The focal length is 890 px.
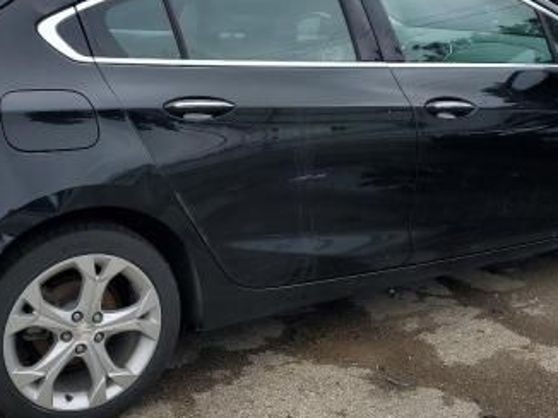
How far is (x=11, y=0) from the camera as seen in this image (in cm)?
279

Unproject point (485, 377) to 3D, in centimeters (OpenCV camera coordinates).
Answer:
(77, 63, 342)

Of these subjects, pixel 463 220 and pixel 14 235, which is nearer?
pixel 14 235

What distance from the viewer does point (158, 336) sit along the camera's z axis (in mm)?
3060

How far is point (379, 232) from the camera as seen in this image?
3.46 metres

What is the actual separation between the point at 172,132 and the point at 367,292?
4.21 ft

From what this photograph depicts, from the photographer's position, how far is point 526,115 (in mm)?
3793

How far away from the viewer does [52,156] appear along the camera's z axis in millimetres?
2714

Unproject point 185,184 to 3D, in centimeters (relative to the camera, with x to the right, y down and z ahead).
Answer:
(-31, -8, 295)

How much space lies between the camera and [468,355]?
11.8 feet

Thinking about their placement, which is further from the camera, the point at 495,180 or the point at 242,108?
the point at 495,180

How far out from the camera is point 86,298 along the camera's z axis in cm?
288

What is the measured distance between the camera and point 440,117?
11.5 feet

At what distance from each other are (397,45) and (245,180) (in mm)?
892

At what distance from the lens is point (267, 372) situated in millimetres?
3452

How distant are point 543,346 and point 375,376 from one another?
76 centimetres

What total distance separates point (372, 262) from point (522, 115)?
3.10 feet

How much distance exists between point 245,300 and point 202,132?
66 cm

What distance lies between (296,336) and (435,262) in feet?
2.12

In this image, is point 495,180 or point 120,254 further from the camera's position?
point 495,180

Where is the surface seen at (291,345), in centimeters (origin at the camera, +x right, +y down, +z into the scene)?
(5, 55, 368)
